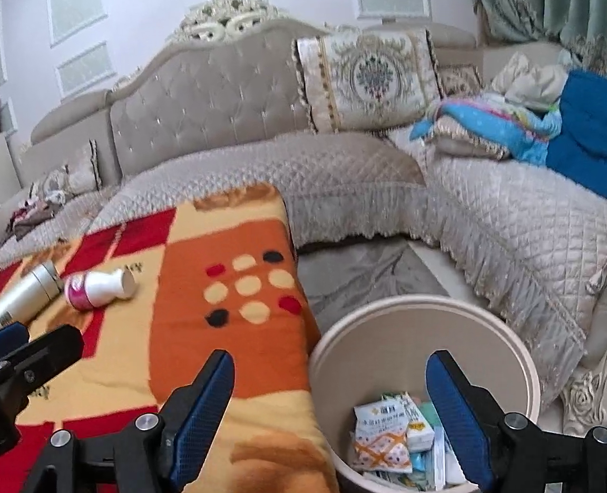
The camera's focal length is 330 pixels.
[request] Estimate the camera's range to the spot at (62,387). Report lengths in m.
[reply] 0.275 meters.
[request] Camera distance of the spot at (138,218)? Report lengths in m.
[reply] 0.665 meters.
[request] Give me the direct distance from the spot at (212,149) to the spot at (361,320). Report lengths in m.
[reply] 1.452 meters.
[request] Length of the straight line joining the spot at (62,387) and the spot at (255,384)? Report lengths in m.
[reply] 0.246 meters.
[request] Estimate depth: the spot at (361,320). Report lengths in m.
[reply] 0.401 meters.
[request] How far back from the lens is the spot at (413,271)? Report lengths in m.
[reply] 1.130 meters.
